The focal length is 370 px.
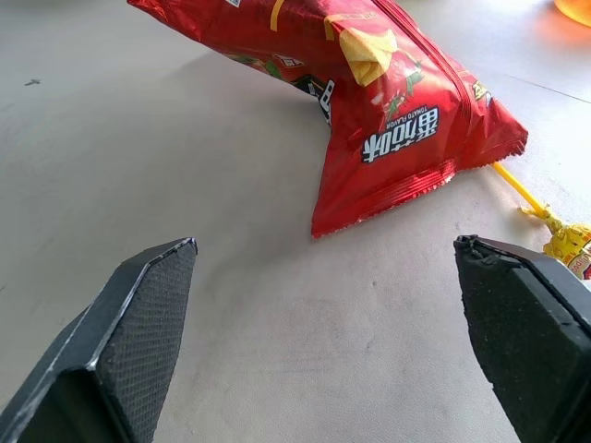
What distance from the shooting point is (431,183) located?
0.168 m

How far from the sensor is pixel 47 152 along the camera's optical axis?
0.596 feet

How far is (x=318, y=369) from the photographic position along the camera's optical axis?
0.126m

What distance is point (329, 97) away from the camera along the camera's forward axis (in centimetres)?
17.1

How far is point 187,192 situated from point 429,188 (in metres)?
0.112

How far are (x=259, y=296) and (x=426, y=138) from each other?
9.9cm

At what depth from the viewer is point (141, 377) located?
2.58 inches

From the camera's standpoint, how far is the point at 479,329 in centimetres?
8.5

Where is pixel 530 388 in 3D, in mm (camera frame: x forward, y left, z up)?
(67, -44, -31)

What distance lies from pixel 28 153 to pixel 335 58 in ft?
0.519

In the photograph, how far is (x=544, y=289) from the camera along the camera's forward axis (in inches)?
2.60

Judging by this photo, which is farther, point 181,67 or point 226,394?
point 181,67

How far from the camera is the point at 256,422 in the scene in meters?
0.115

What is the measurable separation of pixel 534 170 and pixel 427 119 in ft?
0.250

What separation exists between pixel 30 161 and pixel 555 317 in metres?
0.216

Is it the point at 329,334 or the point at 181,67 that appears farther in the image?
the point at 181,67

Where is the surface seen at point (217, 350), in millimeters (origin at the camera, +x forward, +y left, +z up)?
(127, 26, -45)

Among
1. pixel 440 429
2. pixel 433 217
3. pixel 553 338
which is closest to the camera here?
pixel 553 338

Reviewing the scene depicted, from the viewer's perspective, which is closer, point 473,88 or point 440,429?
point 440,429

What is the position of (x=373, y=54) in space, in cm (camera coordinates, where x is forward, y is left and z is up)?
(14.0, -3.2, 6.5)

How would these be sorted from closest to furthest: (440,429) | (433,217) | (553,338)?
(553,338) < (440,429) < (433,217)

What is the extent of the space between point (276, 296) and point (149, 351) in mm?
75

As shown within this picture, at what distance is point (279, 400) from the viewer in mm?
120
